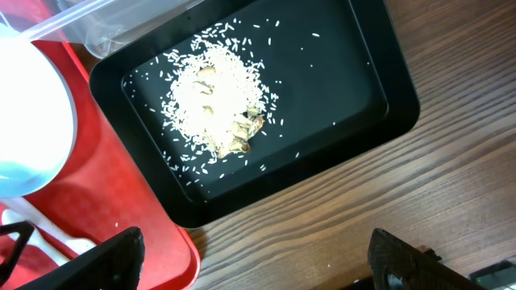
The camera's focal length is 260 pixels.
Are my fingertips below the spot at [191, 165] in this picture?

yes

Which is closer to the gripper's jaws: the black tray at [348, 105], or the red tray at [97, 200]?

black tray

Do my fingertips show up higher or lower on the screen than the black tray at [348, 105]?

lower

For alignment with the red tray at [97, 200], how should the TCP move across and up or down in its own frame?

left 7.4 inches, down 4.6 inches

